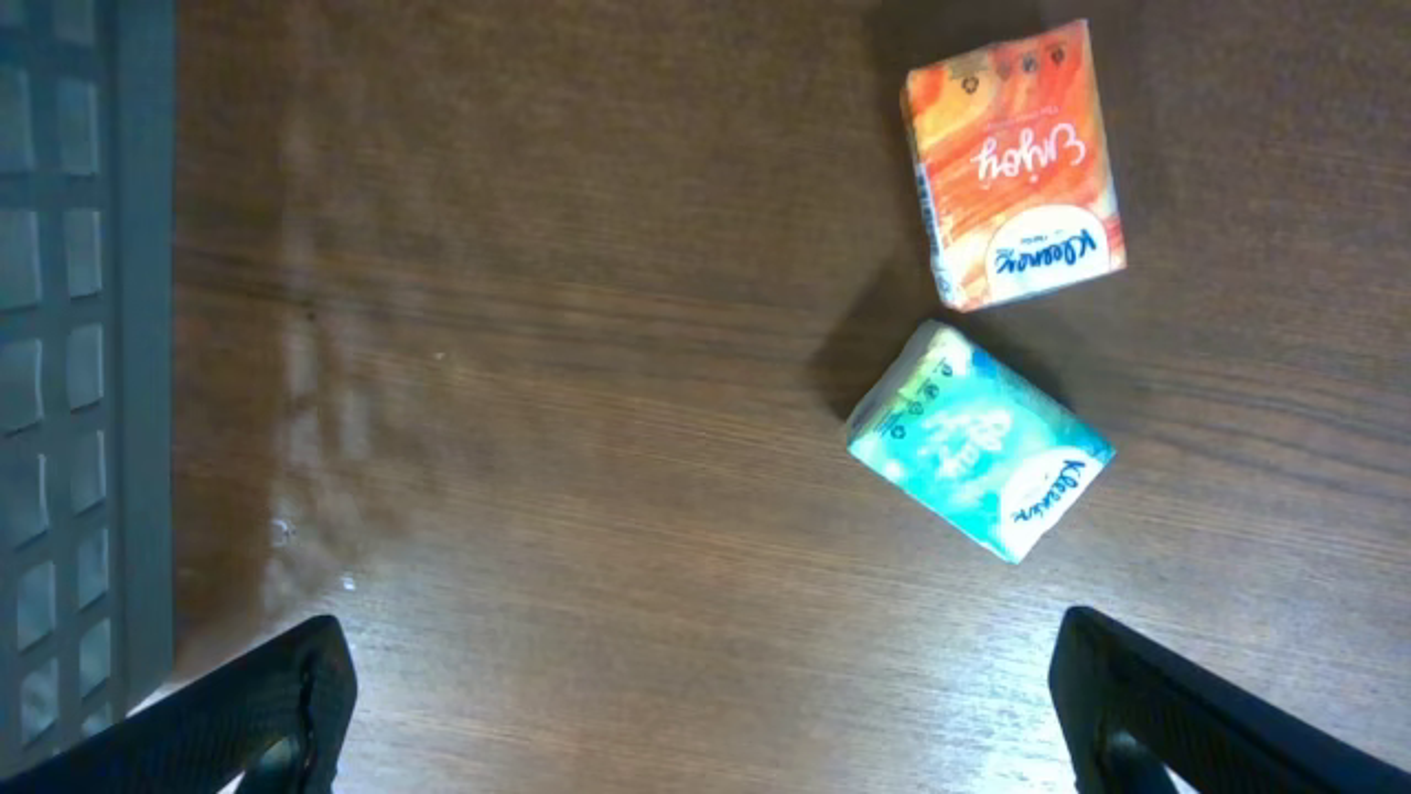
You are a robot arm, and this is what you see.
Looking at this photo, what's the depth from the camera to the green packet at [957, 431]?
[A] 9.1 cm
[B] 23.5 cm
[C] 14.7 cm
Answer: [B] 23.5 cm
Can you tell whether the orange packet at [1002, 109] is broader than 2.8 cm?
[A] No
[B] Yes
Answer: [B] Yes
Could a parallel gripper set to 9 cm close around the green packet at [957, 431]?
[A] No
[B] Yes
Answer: [B] Yes
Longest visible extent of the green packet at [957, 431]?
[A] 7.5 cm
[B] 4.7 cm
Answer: [A] 7.5 cm
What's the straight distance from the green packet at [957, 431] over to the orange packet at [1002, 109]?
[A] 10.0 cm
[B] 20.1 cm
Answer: [A] 10.0 cm
